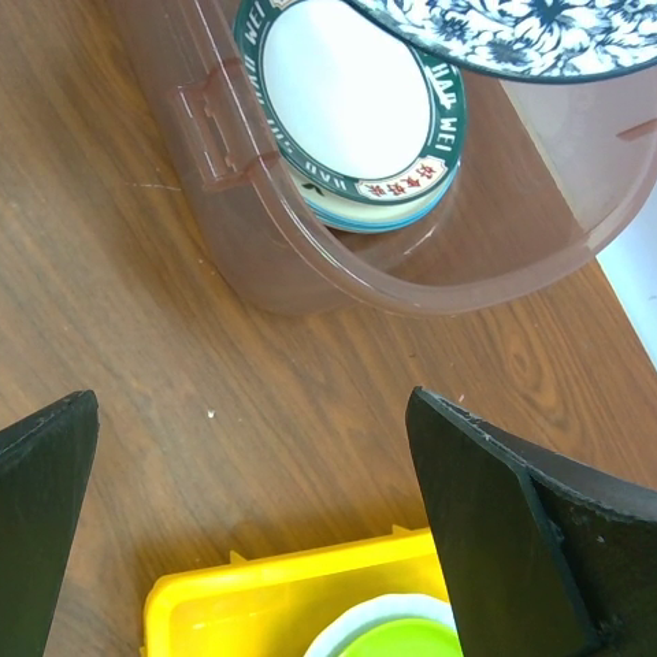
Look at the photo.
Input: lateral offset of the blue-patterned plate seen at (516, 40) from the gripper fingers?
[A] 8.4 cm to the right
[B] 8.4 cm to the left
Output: [A] 8.4 cm to the right
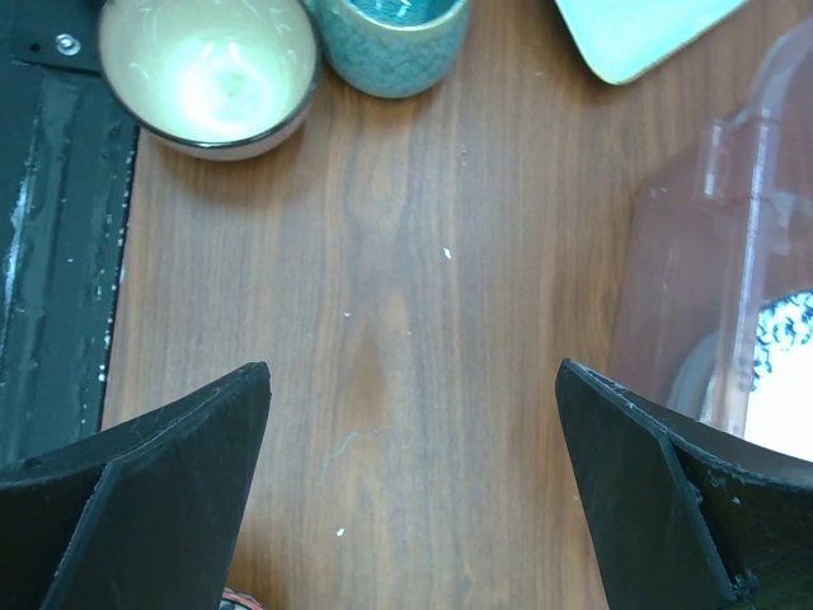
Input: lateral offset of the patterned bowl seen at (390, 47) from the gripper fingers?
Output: 1.5 cm to the left
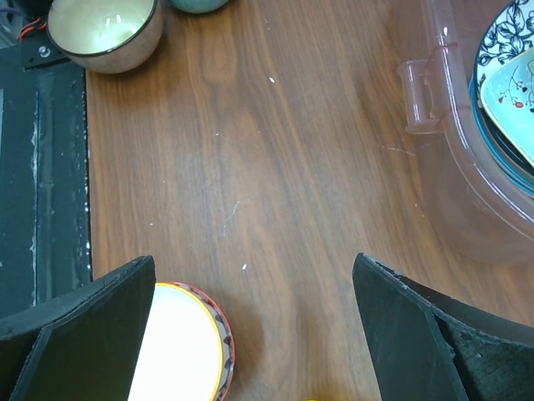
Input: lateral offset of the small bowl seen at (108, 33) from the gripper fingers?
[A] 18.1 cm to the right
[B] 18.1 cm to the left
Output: [B] 18.1 cm to the left
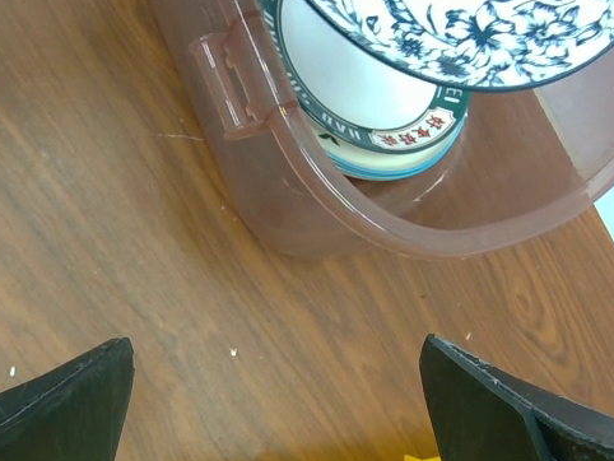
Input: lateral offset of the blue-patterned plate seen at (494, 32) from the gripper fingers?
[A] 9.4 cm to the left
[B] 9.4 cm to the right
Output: [B] 9.4 cm to the right
